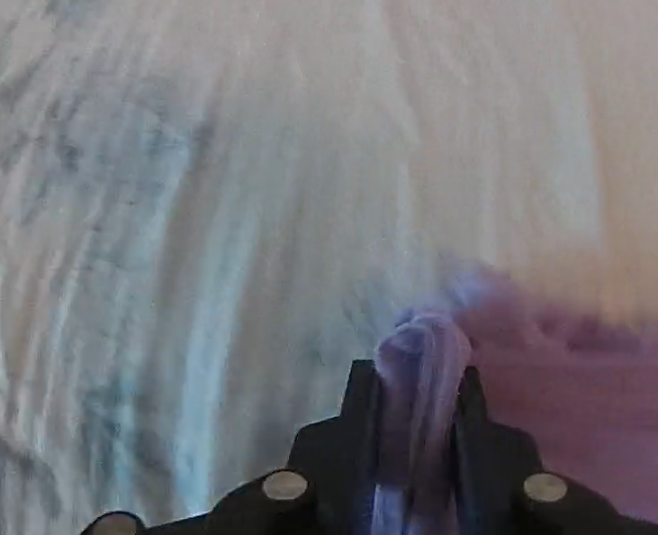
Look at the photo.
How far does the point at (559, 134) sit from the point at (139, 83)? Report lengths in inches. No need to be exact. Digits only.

5

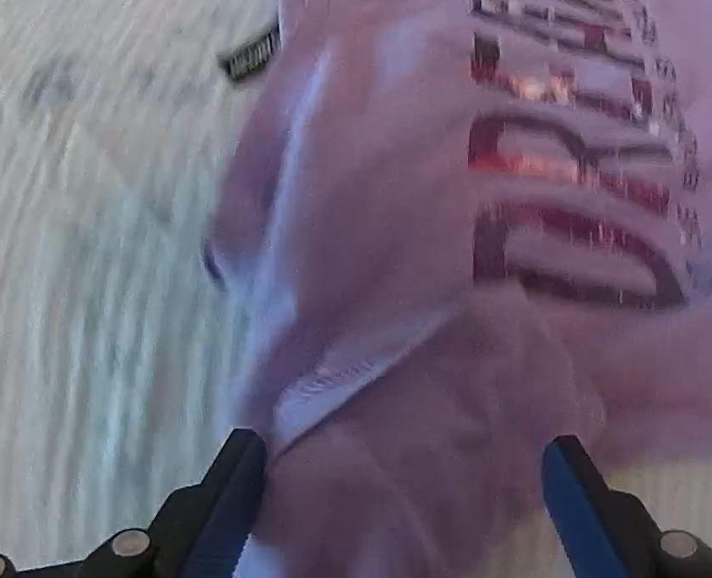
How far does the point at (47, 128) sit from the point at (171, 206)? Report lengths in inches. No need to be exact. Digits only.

3

